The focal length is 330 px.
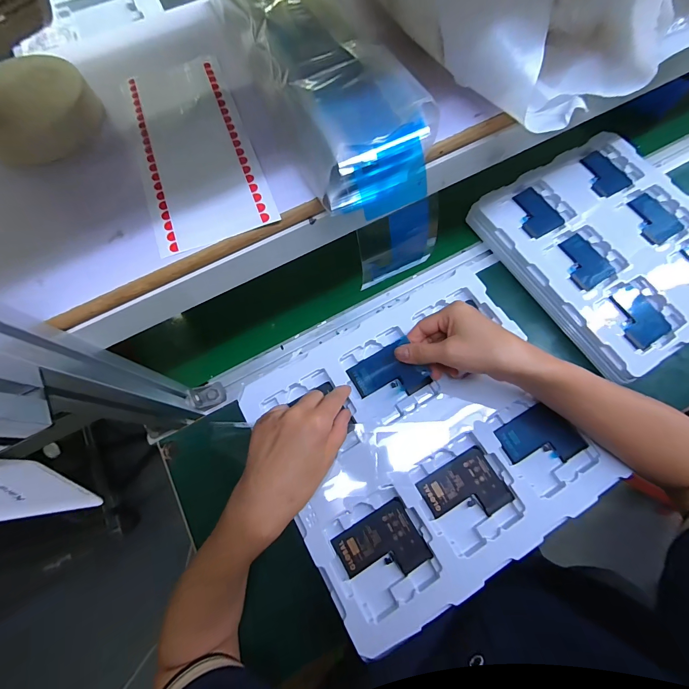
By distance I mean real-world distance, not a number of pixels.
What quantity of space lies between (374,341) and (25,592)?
149.2 centimetres

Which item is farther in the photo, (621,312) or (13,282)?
(621,312)

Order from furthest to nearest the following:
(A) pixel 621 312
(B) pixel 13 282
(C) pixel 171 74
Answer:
1. (A) pixel 621 312
2. (C) pixel 171 74
3. (B) pixel 13 282

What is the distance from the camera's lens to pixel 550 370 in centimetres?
29.1

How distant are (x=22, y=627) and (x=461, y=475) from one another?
5.112 feet

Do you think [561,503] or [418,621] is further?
[561,503]

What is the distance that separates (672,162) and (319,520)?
2.497ft

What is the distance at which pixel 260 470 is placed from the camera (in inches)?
10.47

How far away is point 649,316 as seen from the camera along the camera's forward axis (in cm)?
43.7

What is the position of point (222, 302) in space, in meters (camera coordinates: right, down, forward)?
(-0.207, -0.071, 0.555)

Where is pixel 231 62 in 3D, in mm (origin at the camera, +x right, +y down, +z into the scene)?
(-107, -267, 311)

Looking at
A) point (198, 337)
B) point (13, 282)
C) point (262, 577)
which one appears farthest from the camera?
point (198, 337)

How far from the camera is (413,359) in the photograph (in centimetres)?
34.1

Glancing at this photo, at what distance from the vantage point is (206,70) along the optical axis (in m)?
0.31

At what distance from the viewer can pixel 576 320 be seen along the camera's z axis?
43.6cm

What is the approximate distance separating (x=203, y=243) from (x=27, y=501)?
0.626 feet

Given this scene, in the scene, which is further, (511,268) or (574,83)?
(511,268)

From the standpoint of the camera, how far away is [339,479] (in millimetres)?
337

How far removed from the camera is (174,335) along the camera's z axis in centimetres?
51.8

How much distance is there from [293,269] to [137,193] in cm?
32.4

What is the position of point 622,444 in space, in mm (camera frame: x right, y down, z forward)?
(257, 92, 304)

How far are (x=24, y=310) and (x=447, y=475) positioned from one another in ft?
1.24

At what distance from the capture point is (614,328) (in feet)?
1.39
